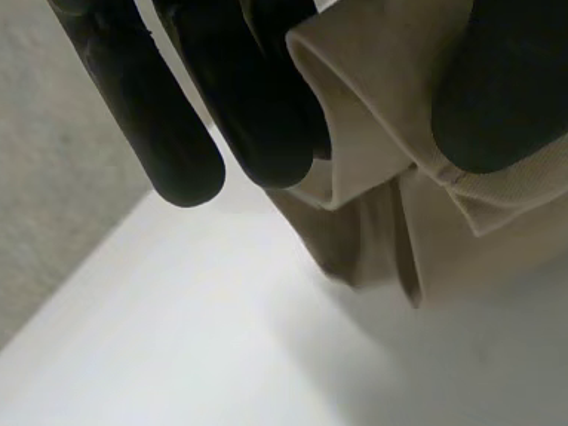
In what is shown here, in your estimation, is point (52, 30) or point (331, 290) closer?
point (331, 290)

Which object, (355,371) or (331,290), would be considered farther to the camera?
(331,290)

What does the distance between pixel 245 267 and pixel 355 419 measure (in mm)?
152

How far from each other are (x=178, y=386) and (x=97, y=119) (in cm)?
39.4

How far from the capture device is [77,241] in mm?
640

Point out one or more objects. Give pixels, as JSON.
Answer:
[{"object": "hem", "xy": [374, 57]}]

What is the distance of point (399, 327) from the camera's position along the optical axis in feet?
0.705

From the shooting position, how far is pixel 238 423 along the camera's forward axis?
247 mm

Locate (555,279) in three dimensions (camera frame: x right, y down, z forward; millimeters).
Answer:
(86, 21, 178)

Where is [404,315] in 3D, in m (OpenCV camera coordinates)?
(0.045, 0.038, 0.217)

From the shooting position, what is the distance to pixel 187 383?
299 millimetres

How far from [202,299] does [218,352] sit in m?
0.063

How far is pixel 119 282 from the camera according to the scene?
1.630 ft

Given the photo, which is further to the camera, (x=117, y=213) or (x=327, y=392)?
(x=117, y=213)

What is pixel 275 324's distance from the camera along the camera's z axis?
0.277 m

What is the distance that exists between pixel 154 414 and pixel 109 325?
0.154 meters

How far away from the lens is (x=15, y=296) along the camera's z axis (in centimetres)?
63.0

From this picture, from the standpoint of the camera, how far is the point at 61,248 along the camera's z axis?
2.085 feet
